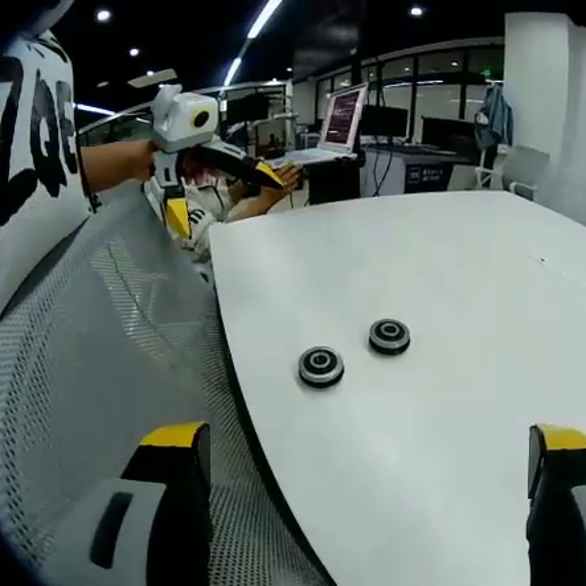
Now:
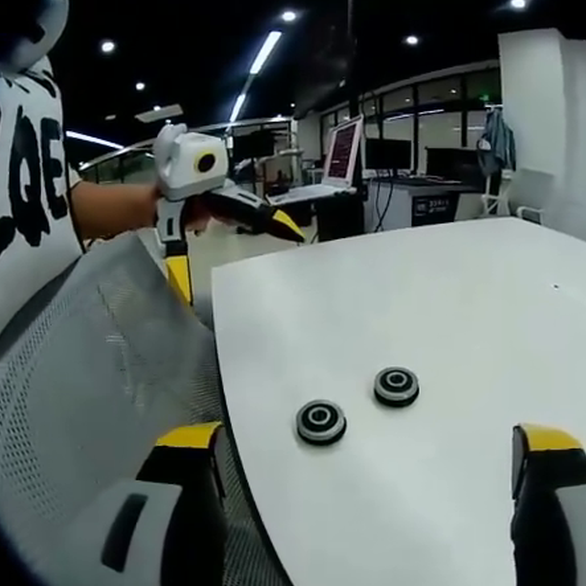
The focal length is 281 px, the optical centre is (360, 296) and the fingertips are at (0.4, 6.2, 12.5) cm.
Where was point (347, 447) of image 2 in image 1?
[345, 391]
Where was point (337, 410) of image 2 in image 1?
[337, 356]
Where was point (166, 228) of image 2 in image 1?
[163, 176]
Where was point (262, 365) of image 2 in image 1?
[263, 311]
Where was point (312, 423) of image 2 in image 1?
[313, 367]
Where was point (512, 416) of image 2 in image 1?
[504, 385]
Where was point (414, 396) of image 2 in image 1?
[406, 345]
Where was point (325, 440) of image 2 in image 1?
[325, 382]
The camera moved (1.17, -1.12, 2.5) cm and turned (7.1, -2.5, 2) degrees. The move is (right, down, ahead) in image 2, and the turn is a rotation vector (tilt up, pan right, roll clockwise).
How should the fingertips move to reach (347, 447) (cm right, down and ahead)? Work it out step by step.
Same point in image 1: (345, 391)
Lens distortion: too large to triangulate
Depth by eye ≈ 21.3 cm
Right of the camera ≈ -1.2 cm
Down from the camera ≈ 12.8 cm
From the fingertips = (right, down, depth) − fingertips = (-1.2, 12.8, 21.3) − (0.4, 6.2, 12.5) = (-1.6, 6.6, 8.8) cm
Between the fingers? no
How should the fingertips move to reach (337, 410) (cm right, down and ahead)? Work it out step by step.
Same point in image 1: (337, 356)
Lens distortion: too large to triangulate
Depth by eye ≈ 23.1 cm
Right of the camera ≈ -2.0 cm
Down from the camera ≈ 10.0 cm
From the fingertips = (right, down, depth) − fingertips = (-2.0, 10.0, 23.1) − (0.4, 6.2, 12.5) = (-2.4, 3.8, 10.6) cm
Between the fingers? no
